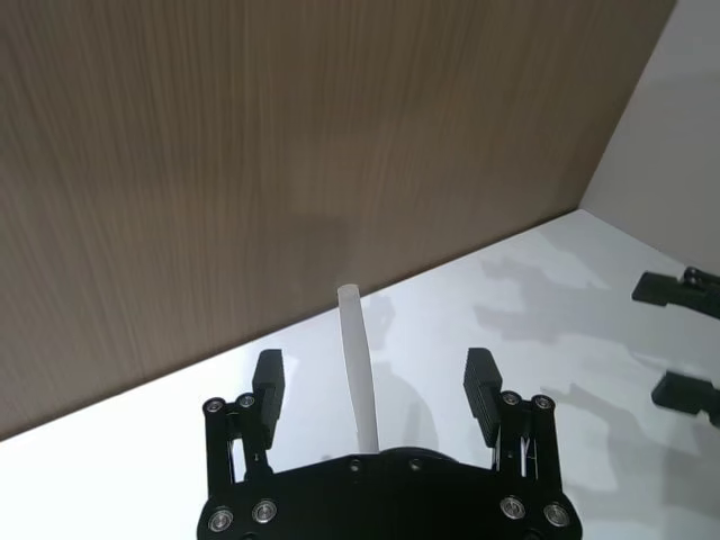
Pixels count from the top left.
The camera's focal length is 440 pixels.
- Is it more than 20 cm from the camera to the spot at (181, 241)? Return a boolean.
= True
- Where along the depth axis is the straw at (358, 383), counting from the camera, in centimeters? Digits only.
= 39.2
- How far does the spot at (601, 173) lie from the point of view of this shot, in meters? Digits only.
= 0.665
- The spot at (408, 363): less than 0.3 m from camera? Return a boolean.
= False
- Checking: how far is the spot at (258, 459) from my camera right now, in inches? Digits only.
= 5.5
